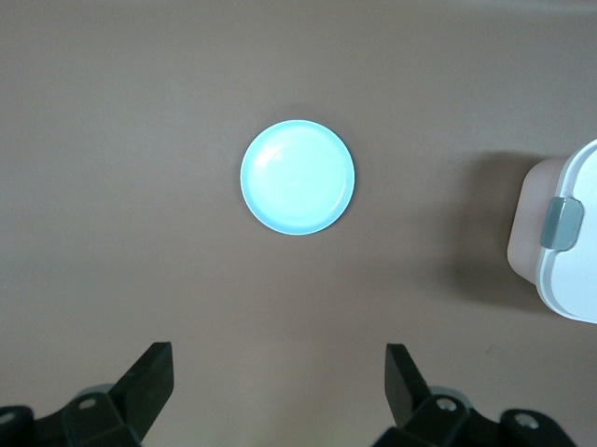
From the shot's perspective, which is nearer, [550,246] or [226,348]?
[550,246]

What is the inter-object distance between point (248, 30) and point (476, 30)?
0.357 m

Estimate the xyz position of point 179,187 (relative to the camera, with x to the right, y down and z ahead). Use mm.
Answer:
(-208, -68, 617)

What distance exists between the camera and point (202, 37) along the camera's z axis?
58.0 cm

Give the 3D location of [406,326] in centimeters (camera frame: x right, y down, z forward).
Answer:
(18.3, 17.3, 63.1)

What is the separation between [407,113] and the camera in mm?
580

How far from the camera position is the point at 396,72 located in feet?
1.874

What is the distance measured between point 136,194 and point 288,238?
274 millimetres

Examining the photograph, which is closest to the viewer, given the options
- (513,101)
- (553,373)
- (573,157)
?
(573,157)

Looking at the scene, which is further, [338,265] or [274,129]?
[338,265]

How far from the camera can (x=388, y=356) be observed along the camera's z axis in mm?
150

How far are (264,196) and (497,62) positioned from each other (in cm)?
42.5

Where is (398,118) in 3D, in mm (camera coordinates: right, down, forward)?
(157, -176, 582)

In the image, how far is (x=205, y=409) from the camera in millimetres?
675

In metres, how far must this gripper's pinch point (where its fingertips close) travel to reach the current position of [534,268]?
0.458

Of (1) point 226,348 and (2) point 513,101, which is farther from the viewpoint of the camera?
(1) point 226,348

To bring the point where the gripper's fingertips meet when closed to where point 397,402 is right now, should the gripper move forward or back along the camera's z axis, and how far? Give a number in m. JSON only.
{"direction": "back", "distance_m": 0.033}

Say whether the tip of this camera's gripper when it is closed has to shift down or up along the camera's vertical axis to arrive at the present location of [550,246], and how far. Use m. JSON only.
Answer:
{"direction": "up", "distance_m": 0.039}

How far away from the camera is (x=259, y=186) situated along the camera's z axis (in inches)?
23.76

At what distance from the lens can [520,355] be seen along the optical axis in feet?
2.057

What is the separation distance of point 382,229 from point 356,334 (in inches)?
7.59

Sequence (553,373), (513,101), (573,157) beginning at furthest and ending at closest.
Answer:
(553,373)
(513,101)
(573,157)

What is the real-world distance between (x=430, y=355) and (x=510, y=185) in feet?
1.049

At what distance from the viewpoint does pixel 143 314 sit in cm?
65.4

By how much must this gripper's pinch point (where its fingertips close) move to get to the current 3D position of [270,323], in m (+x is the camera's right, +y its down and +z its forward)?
(-0.046, 0.109, 0.479)

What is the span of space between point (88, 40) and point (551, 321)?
0.913m

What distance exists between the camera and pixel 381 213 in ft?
1.986
